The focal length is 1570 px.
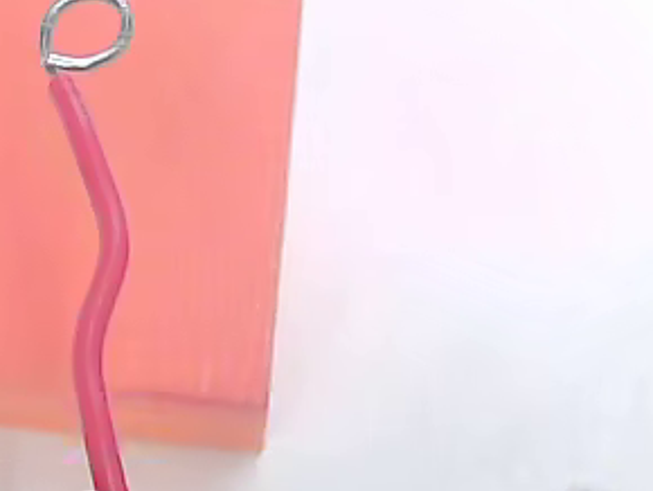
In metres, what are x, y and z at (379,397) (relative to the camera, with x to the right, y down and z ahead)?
(0.007, 0.020, 0.207)

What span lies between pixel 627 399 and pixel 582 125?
40 millimetres

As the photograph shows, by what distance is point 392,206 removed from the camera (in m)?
0.215

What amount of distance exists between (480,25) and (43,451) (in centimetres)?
8.7

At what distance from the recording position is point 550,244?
21.5 cm

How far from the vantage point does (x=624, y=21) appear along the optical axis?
22.6 cm

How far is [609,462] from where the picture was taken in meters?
0.207

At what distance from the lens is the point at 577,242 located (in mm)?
216

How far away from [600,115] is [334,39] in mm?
40

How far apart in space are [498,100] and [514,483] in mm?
55

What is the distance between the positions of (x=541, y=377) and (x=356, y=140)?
1.65 inches

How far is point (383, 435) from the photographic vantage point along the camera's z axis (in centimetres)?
20.6

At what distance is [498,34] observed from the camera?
0.224 metres

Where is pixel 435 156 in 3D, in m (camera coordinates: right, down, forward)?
(0.015, -0.012, 0.218)

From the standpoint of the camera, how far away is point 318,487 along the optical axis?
203 millimetres

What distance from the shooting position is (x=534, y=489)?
0.205 metres

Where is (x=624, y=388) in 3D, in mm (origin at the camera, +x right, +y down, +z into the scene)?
(41, 20, 210)
